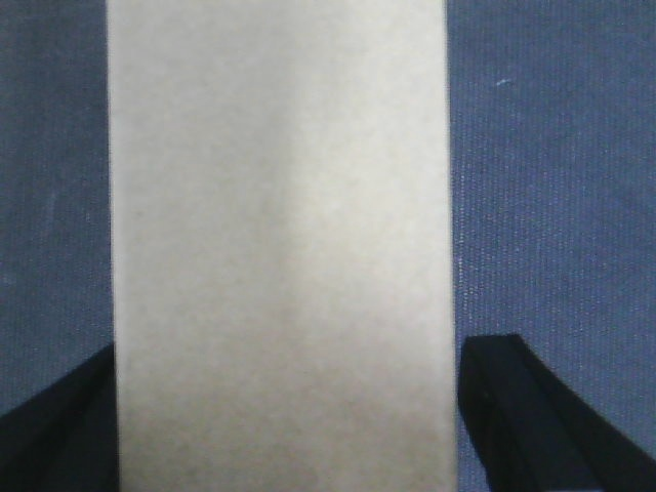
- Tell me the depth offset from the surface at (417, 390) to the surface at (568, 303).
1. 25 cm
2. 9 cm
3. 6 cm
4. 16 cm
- 4
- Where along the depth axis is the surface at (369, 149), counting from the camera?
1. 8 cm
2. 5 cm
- 1
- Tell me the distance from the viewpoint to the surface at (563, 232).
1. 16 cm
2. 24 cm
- 2
